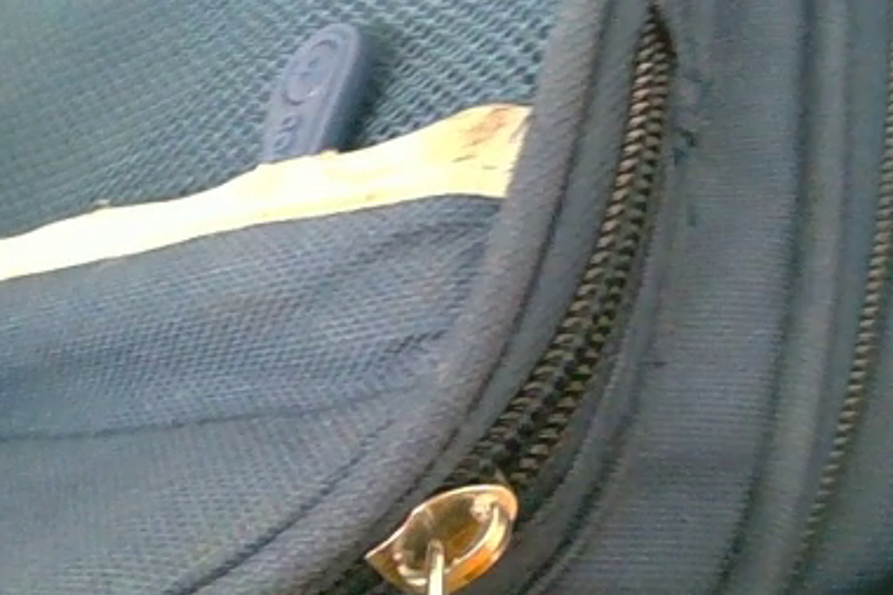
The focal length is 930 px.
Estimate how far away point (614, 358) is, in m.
0.090
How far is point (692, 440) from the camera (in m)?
0.096
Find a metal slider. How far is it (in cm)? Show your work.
Pixel: (445, 537)
Edges: (400, 587), (506, 487)
Span in the image = √((506 − 400)² + (587 − 487)²) = 146 px
Real span ≈ 1.3 cm
Distance = focal length × real span ÷ span in the image = 930 × 1.3 ÷ 146 = 8.3 cm
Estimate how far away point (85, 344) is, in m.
0.105
